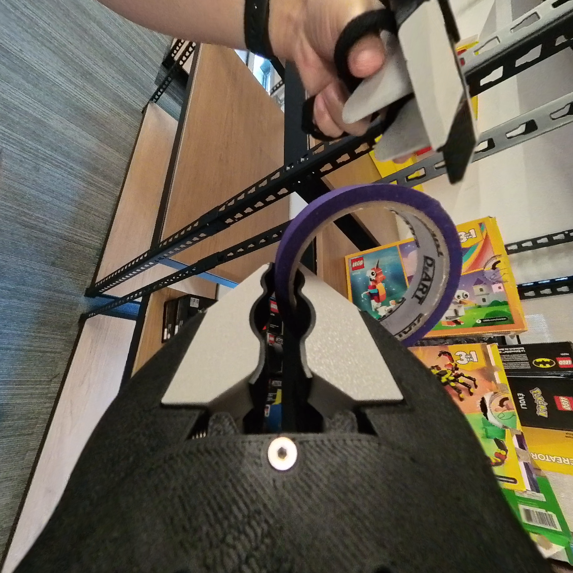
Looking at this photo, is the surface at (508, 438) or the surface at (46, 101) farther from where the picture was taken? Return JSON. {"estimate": "surface at (46, 101)"}
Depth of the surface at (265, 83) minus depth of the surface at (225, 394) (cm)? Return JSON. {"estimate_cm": 222.5}
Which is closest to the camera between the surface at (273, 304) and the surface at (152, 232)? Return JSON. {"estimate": "surface at (273, 304)"}
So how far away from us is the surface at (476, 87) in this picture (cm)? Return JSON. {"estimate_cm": 28.1}
